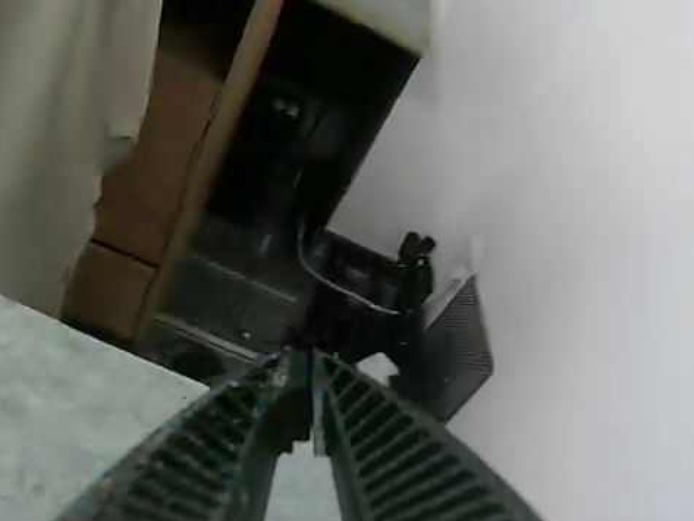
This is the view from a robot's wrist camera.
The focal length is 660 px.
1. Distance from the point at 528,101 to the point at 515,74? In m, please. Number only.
0.05
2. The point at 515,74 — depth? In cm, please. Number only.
110
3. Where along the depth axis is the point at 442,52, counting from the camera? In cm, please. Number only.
114
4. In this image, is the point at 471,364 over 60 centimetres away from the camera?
yes
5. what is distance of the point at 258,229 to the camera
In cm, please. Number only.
126
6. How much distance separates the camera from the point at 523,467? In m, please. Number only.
0.83
